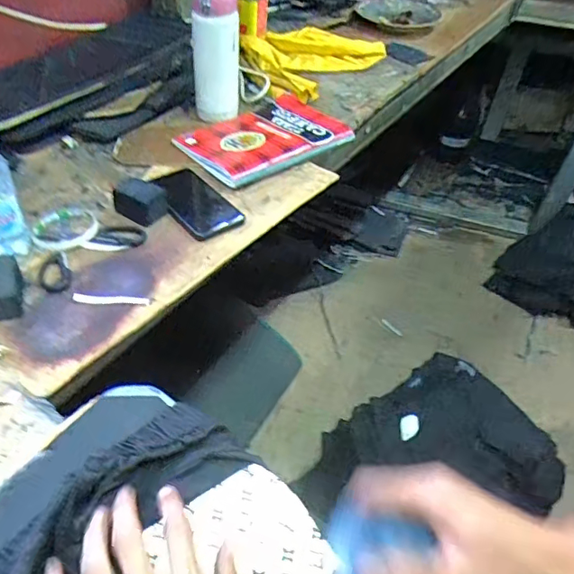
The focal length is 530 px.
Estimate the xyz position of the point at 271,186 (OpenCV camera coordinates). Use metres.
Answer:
(-0.024, -0.148, 0.785)

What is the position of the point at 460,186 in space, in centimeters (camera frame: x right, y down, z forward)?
(67.7, -39.3, 212.1)

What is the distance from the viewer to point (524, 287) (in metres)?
1.74

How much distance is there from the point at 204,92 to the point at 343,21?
496mm

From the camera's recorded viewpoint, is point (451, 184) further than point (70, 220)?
Yes

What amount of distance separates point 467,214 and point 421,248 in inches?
9.94

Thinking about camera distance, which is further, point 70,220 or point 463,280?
point 463,280

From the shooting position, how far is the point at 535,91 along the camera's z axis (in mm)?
2058

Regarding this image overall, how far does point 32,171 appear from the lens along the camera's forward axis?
0.78m

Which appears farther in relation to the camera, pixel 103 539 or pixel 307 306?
pixel 307 306

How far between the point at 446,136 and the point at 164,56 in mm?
1442

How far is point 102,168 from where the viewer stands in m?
0.81

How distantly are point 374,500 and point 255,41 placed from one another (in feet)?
3.10

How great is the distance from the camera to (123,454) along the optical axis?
429 mm

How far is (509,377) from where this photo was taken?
1563mm

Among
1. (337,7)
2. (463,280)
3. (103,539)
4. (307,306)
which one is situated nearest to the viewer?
(103,539)

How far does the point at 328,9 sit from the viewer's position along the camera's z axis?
4.175ft

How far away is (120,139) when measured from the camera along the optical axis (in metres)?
0.85

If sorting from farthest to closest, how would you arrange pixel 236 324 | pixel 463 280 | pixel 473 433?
pixel 463 280
pixel 236 324
pixel 473 433

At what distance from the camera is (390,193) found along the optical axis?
1.97 m

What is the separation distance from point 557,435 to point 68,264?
1.35 metres

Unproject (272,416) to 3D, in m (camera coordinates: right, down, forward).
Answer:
(-0.041, 0.350, 1.433)

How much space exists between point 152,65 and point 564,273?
1442mm
